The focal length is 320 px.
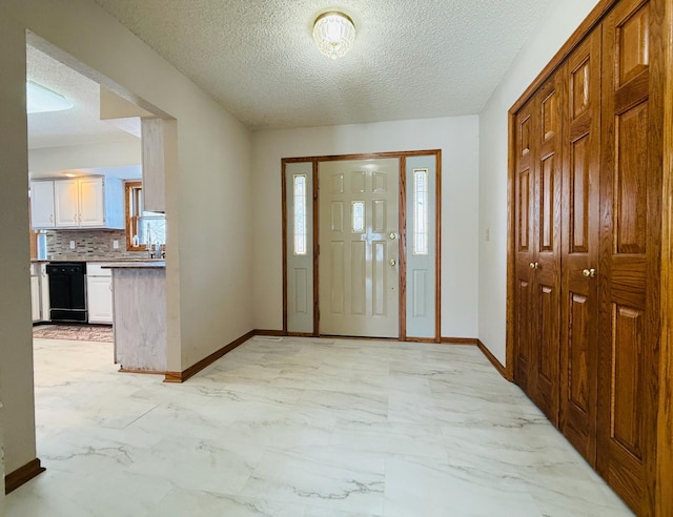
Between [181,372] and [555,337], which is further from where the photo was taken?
[181,372]

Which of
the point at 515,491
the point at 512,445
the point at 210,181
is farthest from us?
the point at 210,181

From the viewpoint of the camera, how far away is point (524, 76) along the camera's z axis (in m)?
2.17

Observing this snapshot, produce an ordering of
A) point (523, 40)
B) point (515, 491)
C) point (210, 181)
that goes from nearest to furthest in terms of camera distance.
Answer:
1. point (515, 491)
2. point (523, 40)
3. point (210, 181)

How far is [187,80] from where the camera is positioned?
8.41 ft

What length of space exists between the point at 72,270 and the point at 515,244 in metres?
5.46

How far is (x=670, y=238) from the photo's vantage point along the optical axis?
3.41ft

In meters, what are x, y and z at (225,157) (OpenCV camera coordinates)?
(-1.12, -1.02, 3.19)

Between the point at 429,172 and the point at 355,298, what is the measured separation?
1612mm

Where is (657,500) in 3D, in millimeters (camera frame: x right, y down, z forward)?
(1085, 819, 1069)

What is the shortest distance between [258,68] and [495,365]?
308cm

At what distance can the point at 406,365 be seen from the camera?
279 cm

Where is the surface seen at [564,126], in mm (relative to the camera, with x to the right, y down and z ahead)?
(1202, -697, 1671)

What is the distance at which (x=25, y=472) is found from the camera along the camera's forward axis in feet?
4.57

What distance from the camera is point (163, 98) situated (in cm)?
229

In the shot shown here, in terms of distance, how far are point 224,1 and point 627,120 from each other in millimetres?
2046

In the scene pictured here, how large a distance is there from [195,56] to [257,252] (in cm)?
207

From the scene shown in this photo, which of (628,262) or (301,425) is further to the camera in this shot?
(301,425)

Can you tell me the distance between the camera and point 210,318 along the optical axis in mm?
2900

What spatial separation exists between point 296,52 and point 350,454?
8.28 ft

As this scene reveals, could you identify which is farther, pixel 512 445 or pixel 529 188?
pixel 529 188

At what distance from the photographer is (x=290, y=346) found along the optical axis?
337 cm

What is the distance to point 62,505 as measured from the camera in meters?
1.25
